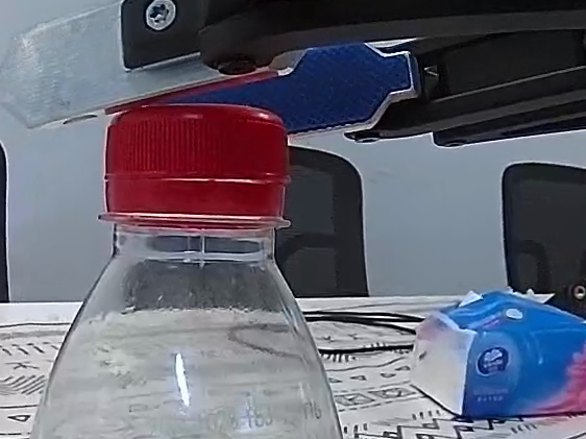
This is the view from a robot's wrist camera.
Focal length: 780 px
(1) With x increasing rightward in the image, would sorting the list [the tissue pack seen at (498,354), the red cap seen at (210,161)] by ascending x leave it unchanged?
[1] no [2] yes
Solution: [1]
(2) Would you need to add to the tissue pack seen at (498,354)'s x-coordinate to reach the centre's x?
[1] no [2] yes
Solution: [1]
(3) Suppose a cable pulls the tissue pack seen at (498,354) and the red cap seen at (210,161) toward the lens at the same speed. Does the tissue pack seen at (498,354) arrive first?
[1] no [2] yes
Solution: [1]
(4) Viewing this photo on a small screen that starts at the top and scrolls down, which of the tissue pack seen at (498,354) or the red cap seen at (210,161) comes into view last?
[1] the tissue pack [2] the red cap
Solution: [1]
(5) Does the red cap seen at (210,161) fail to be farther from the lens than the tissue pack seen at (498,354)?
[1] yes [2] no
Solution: [1]
